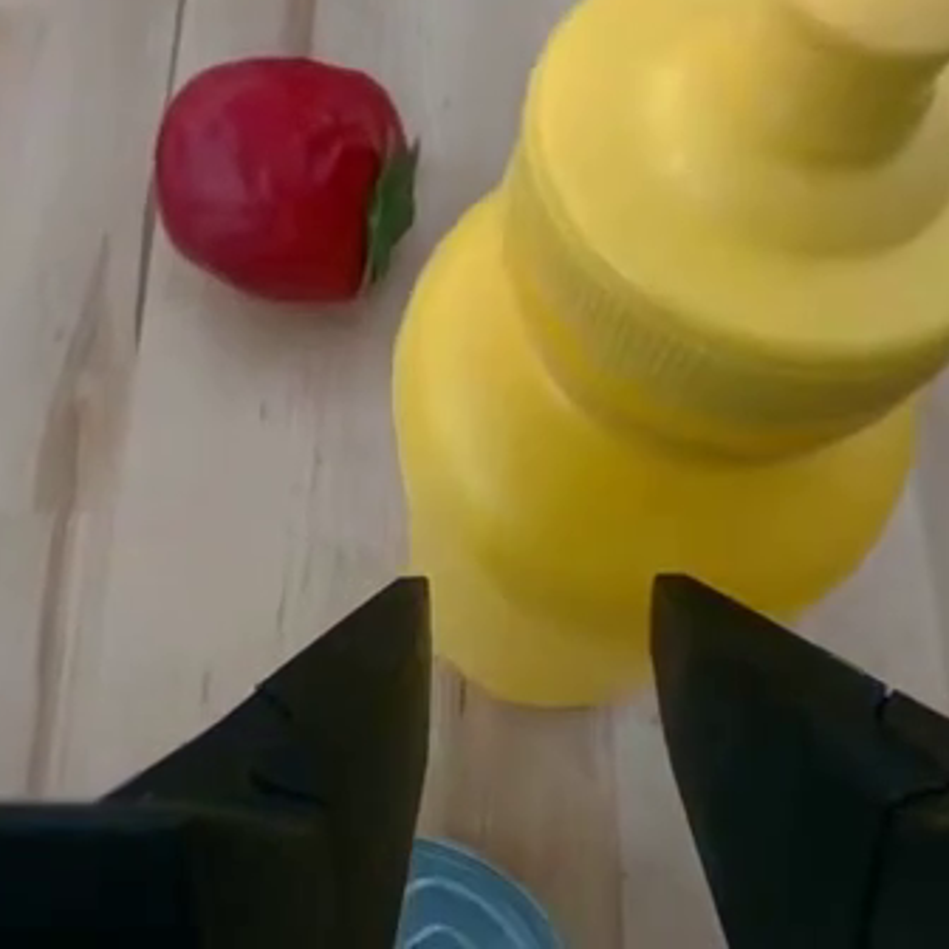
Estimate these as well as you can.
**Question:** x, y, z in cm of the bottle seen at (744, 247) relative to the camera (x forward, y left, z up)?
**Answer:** [7.3, -2.2, 1.6]

